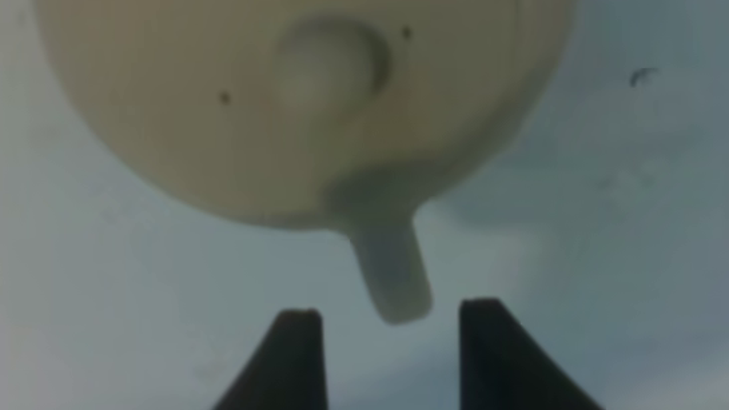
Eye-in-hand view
Q1. How close are the fingertips to the handle, distance-wise?
A1. 2.3 centimeters

